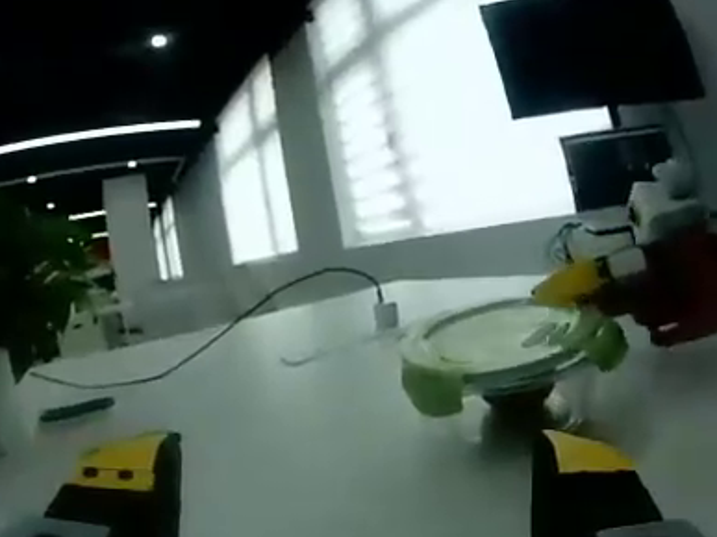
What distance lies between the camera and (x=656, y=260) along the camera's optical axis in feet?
0.830

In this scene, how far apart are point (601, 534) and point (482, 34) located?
1.836m

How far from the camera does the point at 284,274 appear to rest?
10.603 ft

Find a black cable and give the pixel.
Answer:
(276,291)

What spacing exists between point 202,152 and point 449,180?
3.977 metres

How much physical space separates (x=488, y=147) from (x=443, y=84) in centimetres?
40.2

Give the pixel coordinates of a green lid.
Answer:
(503,341)

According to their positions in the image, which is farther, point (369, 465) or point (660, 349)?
point (660, 349)

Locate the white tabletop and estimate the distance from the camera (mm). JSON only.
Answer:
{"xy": [302, 482], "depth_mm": 255}

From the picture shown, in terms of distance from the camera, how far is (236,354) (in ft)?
2.306

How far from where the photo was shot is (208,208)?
470.1 centimetres

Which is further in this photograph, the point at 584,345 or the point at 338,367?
the point at 338,367

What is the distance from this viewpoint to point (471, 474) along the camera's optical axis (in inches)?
9.00

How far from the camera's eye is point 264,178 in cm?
332.2

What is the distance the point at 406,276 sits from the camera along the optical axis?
6.866 feet

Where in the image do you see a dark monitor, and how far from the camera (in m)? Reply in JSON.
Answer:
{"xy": [590, 47], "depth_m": 0.812}

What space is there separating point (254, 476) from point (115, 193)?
5559 millimetres

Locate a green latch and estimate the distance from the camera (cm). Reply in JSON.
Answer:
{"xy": [428, 389], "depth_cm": 25.0}

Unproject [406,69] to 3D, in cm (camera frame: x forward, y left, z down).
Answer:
(183.7, -25.2, -103.2)

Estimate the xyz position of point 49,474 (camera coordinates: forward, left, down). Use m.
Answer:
(0.252, 0.303, 0.201)

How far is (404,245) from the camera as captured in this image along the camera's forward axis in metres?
2.068

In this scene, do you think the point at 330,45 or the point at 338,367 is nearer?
the point at 338,367
